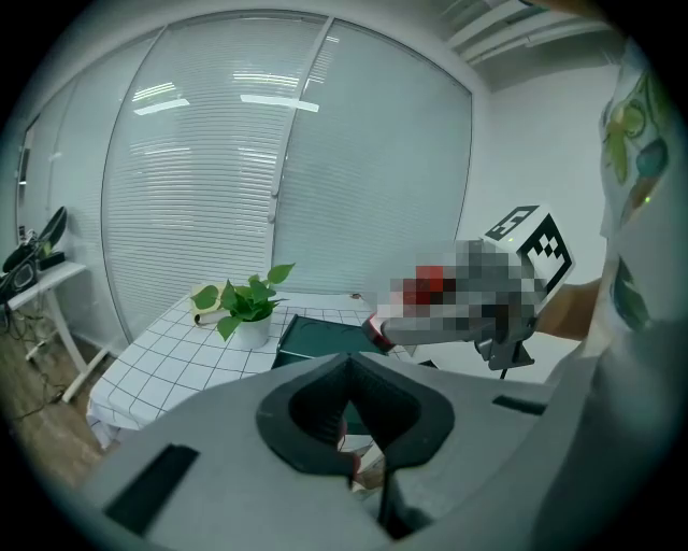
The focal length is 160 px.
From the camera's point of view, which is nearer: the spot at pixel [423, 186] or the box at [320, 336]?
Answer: The box at [320, 336]
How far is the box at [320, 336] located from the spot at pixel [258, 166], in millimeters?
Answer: Approximately 711 mm
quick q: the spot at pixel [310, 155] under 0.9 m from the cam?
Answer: Yes
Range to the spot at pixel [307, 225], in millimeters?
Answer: Approximately 700 mm
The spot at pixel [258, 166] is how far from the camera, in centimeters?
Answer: Approximately 57 cm
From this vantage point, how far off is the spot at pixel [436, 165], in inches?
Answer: Approximately 30 in
